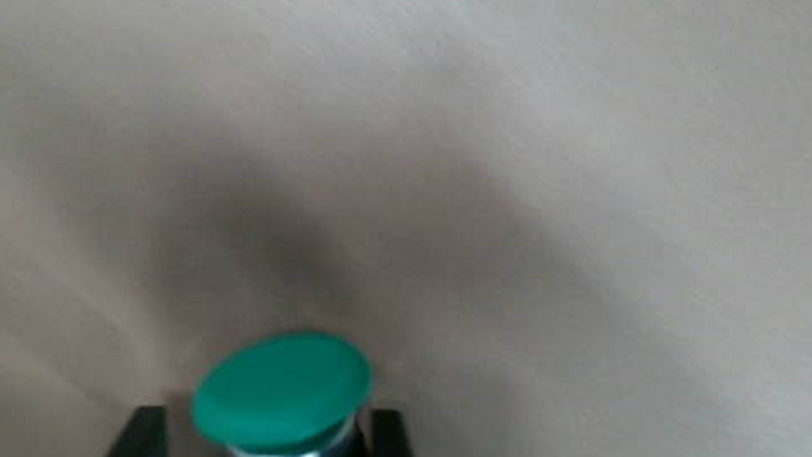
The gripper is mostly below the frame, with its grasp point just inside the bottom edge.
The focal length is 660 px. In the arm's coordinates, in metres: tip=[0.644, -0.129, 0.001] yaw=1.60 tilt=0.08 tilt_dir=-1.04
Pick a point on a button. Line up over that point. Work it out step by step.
Button: pixel (281, 393)
Spot straight below the gripper: (271, 447)
Offset right in the picture ≈ 0.006 m
Offset up in the picture ≈ 0.024 m
Picture right, in the arm's axes = (cos(yaw), sin(yaw)) = (cos(1.60), sin(1.60)) = (-0.029, 1.000)
Picture up, in the arm's axes = (-sin(yaw), cos(yaw)) = (-1.000, -0.029)
Move = offset right × picture right + offset up × picture up = 0.006 × (-0.029, 1.000) + 0.024 × (-1.000, -0.029) = (-0.024, 0.005) m
New position = tip + move = (0.644, -0.129) + (-0.024, 0.005) = (0.620, -0.124) m
Length of the move = √((-0.024)² + 0.005²) = 0.025 m
Lined up to begin with (within 0.02 m)? 0.025 ≥ 0.02, so no
